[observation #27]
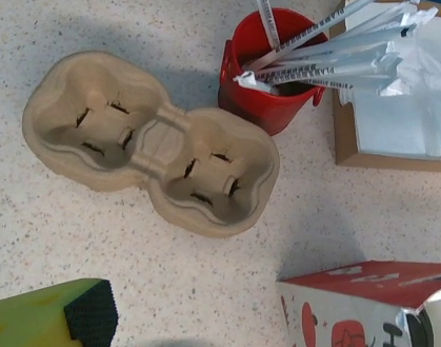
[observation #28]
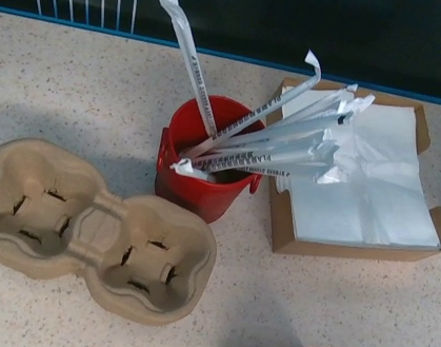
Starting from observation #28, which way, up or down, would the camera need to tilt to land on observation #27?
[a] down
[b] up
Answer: a
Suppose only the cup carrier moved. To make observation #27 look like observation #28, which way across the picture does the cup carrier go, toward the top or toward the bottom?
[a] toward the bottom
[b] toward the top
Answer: a
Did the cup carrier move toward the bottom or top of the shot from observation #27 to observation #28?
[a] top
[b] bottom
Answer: b
